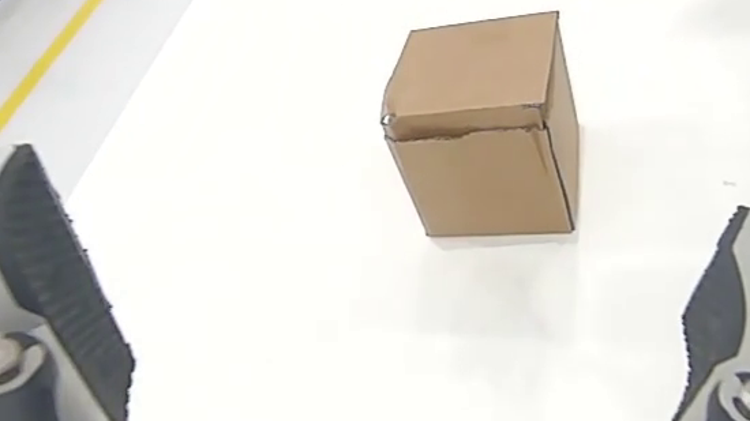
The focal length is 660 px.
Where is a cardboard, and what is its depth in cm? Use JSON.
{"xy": [479, 120], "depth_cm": 29.3}
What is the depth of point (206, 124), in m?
0.52
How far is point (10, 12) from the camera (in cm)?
269.0
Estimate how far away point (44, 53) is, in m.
2.30
